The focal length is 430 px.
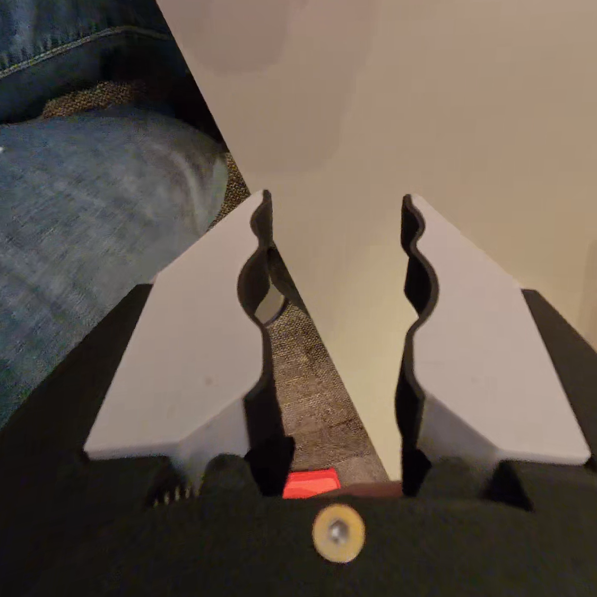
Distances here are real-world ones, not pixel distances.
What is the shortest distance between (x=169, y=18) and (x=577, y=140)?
0.690ft

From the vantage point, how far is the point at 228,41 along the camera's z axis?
0.633 feet

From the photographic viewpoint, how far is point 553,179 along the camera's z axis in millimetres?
208

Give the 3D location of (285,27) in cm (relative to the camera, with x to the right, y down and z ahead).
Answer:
(-0.6, -13.0, 18.7)

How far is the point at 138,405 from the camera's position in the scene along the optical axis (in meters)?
0.073

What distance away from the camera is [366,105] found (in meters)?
0.201

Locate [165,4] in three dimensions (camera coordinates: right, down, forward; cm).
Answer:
(-6.2, -13.9, 18.8)

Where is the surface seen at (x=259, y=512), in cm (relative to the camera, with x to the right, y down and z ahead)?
(-0.4, 2.5, 5.6)

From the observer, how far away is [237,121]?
212mm

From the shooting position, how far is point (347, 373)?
28.6cm

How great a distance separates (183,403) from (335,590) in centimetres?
3.5

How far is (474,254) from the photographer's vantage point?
3.90 inches

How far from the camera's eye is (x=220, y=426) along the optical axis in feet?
0.233

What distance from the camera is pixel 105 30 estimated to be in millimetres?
333
